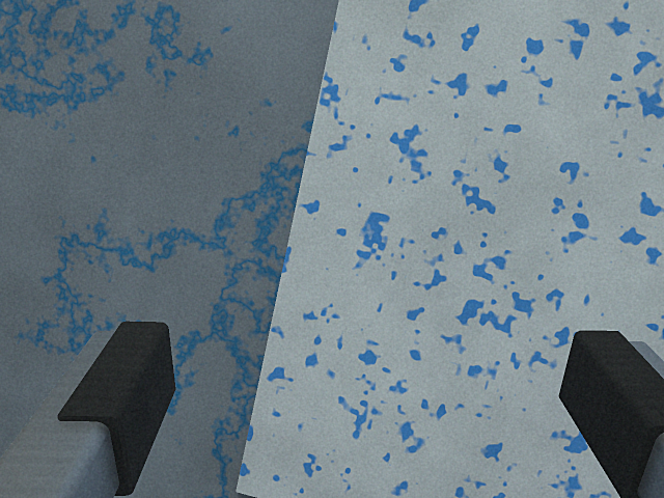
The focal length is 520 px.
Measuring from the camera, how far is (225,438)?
0.581ft

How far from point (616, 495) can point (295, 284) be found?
121 millimetres

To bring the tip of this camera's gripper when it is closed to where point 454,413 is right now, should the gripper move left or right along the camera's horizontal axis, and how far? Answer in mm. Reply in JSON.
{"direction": "right", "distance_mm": 32}

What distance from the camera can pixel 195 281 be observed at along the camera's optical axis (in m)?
0.174

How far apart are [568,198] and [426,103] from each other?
0.051 m

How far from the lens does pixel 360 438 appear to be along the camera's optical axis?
6.68 inches

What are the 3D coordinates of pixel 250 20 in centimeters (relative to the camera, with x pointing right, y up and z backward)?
(-2.6, 7.2, -16.4)

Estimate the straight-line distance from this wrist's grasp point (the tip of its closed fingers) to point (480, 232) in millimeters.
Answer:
73

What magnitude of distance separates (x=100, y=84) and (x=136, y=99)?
0.53 inches

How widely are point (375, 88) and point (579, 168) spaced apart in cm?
6.6

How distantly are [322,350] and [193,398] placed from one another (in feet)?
0.159

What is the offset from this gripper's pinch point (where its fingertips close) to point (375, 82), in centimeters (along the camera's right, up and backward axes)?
(0.6, 7.4, -5.5)

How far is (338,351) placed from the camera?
0.551 feet

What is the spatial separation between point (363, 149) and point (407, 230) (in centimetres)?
2.9

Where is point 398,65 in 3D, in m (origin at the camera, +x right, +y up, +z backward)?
(0.020, 0.056, -0.159)

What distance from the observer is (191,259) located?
173mm

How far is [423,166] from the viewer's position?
160mm

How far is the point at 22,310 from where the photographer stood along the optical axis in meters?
0.181

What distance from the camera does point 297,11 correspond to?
16.3 cm

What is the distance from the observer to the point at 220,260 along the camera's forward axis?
0.172m

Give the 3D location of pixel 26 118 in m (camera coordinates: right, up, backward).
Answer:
(-0.103, 0.044, -0.175)
